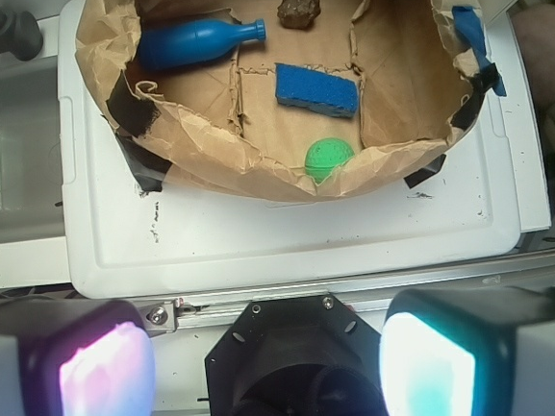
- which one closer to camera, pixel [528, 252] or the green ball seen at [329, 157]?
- the green ball seen at [329, 157]
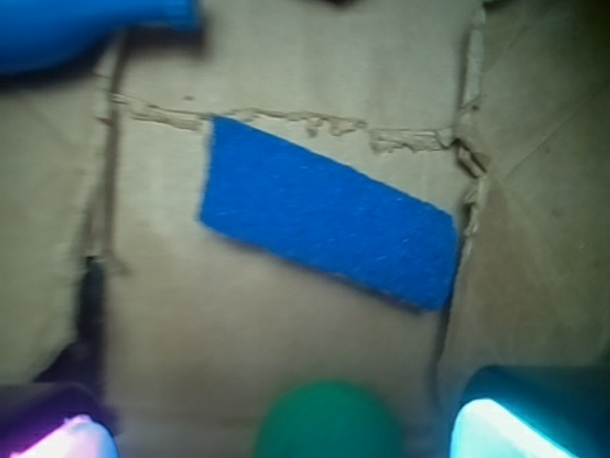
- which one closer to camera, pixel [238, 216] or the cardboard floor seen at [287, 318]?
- pixel [238, 216]
